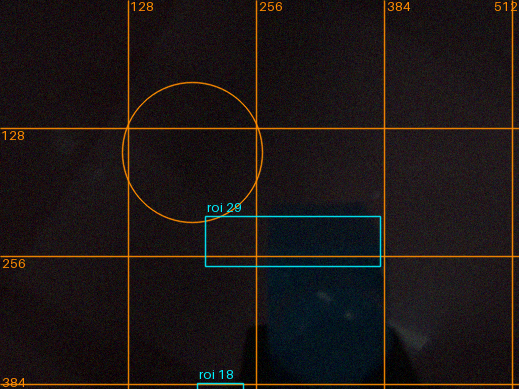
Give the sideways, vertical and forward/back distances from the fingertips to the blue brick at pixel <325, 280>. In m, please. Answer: left: 0.003 / up: 0.033 / back: 0.027
